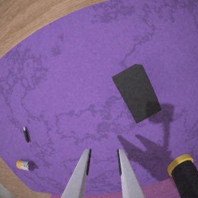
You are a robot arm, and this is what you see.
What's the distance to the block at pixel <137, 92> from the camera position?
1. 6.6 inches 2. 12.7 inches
1
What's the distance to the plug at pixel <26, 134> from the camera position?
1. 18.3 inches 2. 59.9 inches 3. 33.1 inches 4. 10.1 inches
4
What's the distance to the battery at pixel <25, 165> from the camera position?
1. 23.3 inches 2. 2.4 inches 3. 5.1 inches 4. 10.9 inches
4
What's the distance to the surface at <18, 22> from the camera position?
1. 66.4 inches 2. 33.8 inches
2
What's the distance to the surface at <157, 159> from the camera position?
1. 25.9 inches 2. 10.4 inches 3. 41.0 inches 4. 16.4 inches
2
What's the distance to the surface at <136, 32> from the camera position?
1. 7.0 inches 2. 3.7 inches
1
